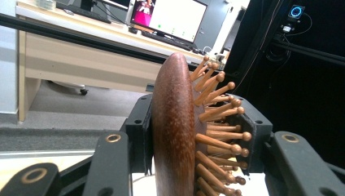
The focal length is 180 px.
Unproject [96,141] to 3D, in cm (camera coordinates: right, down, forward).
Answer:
(-53.5, 30.4, 123.2)

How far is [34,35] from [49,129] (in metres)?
0.598

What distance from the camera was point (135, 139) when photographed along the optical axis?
3.10 inches

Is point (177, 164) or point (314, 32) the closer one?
point (177, 164)

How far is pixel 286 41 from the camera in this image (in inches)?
46.04

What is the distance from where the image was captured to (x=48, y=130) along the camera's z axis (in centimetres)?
117.0

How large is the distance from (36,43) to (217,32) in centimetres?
460.7

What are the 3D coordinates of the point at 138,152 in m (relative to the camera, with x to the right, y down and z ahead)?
(-0.015, 0.024, 0.080)

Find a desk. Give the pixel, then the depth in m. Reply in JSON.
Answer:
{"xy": [81, 52], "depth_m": 1.119}

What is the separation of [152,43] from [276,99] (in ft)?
3.192

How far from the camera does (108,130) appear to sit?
4.525 ft

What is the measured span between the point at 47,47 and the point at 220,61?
1306 millimetres

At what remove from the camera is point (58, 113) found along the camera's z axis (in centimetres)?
134.9

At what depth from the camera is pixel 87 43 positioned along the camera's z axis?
81.9 centimetres

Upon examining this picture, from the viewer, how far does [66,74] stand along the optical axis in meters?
1.159

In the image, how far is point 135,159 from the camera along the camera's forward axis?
0.080 metres

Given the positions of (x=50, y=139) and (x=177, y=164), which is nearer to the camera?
(x=177, y=164)

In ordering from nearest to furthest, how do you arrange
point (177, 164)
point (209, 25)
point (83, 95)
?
point (177, 164) < point (83, 95) < point (209, 25)
